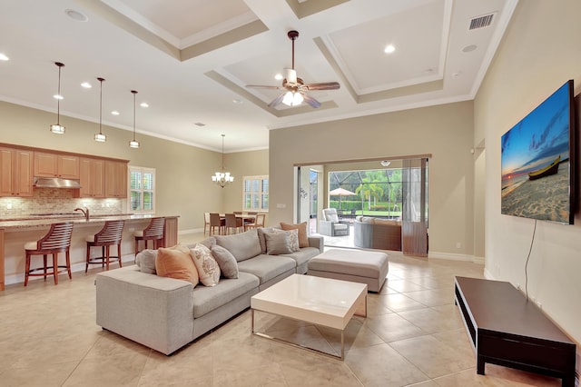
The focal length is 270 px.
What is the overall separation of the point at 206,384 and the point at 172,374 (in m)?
0.30

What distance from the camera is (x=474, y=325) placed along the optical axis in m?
2.11

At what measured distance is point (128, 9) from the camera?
327 cm

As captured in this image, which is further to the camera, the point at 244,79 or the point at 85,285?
the point at 244,79

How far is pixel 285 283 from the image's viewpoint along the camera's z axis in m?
3.03

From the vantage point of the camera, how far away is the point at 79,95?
228 inches

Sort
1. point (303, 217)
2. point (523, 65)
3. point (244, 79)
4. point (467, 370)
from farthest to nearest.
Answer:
point (303, 217)
point (244, 79)
point (523, 65)
point (467, 370)

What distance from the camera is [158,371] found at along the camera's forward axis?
2068mm

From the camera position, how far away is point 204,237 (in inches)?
357

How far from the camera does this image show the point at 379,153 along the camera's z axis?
20.9 ft

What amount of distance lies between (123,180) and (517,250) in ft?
29.3

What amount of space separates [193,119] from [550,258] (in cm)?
755

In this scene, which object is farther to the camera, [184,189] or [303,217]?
[184,189]

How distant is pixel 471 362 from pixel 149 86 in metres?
6.36

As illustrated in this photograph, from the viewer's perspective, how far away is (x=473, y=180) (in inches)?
214

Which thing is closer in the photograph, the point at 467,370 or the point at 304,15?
the point at 467,370

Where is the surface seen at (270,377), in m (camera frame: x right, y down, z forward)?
(-0.15, 1.38, 2.00)

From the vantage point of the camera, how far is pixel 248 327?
9.14 ft

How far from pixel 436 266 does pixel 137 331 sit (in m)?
5.03

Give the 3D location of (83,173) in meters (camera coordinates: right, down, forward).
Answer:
(-5.36, -0.53, 6.88)

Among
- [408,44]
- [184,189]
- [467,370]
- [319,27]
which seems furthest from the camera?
[184,189]

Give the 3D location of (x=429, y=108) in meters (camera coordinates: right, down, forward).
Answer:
(3.06, -1.87, 5.86)

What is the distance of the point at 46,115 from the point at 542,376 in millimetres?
9674
